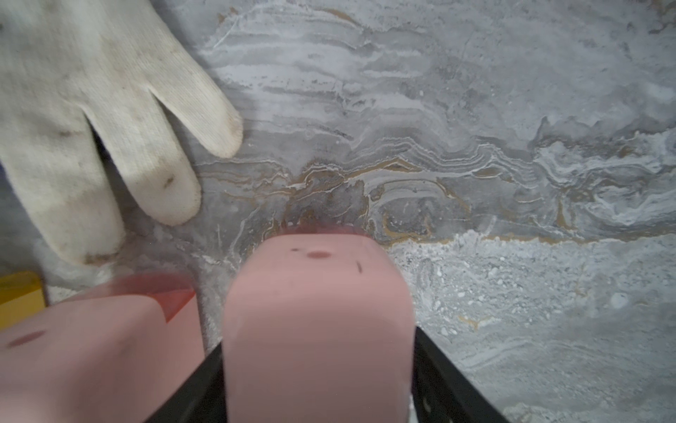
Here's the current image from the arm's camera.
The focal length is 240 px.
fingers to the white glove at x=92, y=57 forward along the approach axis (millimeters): 59
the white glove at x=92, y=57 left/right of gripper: left
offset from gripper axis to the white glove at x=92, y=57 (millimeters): 106 to the left; 96 up
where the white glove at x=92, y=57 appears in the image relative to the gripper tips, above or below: above
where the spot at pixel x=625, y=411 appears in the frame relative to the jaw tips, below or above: below
